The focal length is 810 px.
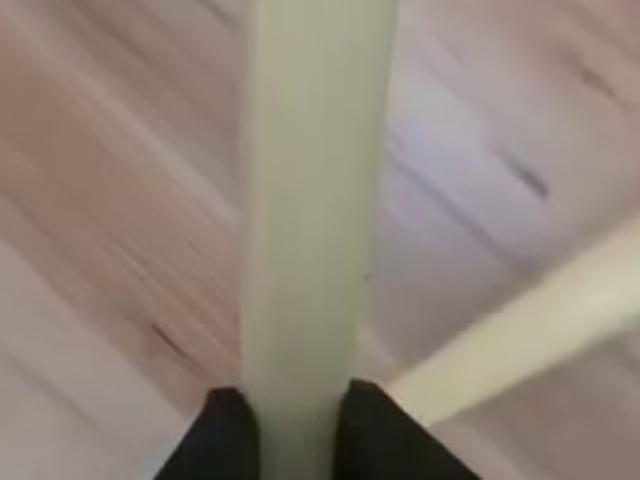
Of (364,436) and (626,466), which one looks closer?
(364,436)

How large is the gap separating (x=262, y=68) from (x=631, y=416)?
0.418 ft

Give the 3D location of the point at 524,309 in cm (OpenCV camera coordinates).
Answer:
(4.2, 1.5, 18.0)

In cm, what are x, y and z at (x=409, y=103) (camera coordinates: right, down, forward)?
(1.9, -3.0, 18.9)

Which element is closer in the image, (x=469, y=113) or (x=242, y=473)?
(x=242, y=473)

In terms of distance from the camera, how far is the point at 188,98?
0.621 feet

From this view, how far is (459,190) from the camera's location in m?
0.186

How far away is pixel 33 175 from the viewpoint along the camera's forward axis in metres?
0.187

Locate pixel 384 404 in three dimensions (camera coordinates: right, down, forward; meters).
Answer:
(0.007, 0.020, 0.098)

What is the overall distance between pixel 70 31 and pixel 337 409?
0.437ft

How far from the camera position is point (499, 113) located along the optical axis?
0.188m

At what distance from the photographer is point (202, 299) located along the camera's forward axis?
0.183 metres

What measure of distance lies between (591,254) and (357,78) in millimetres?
107

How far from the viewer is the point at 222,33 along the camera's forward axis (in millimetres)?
191

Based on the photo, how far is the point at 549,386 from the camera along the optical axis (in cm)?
18.0

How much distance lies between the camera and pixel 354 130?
92 mm

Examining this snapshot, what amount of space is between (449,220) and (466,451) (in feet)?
0.165

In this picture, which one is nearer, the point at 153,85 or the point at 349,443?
the point at 349,443

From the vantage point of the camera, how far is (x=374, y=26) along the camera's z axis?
9.1 centimetres

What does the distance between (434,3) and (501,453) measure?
0.331 ft

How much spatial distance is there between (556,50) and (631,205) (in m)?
0.037
